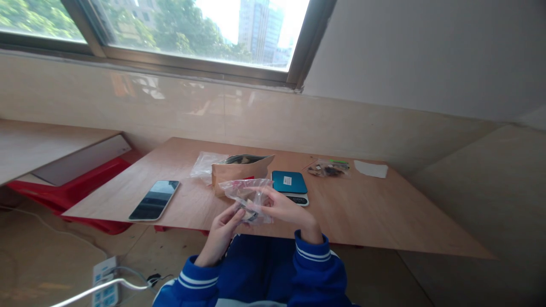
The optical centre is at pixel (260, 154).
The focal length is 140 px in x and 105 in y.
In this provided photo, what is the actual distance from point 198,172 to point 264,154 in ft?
1.175

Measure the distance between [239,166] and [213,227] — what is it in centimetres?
16.8

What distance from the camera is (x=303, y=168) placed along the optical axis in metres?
0.635

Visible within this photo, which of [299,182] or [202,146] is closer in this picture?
[299,182]

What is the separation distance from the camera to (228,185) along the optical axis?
0.923 ft

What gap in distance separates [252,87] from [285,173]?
1.578ft

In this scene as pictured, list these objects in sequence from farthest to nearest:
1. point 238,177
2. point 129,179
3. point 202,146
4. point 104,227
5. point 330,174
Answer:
1. point 104,227
2. point 202,146
3. point 330,174
4. point 129,179
5. point 238,177

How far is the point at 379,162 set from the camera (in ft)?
2.473

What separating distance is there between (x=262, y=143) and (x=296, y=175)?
307mm

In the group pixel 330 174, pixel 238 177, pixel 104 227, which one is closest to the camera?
pixel 238 177

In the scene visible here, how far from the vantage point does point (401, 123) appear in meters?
0.593

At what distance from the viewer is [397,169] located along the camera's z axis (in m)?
0.762

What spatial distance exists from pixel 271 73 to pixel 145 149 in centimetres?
88.4

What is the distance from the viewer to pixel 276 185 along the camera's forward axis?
1.660 ft

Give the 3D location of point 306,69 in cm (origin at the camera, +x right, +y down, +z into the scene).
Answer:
(16.0, -39.7, 47.9)

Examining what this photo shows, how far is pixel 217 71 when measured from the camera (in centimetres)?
50.4

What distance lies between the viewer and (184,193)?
461mm

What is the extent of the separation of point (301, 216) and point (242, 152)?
50.7 centimetres

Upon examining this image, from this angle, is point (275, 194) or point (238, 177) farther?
point (238, 177)

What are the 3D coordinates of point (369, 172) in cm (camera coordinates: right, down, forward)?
(52.7, 11.9, 66.1)

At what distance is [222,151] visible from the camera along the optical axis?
0.682 meters

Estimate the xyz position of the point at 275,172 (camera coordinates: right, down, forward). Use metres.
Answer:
(0.062, 0.100, 0.575)

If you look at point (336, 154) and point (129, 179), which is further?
point (336, 154)
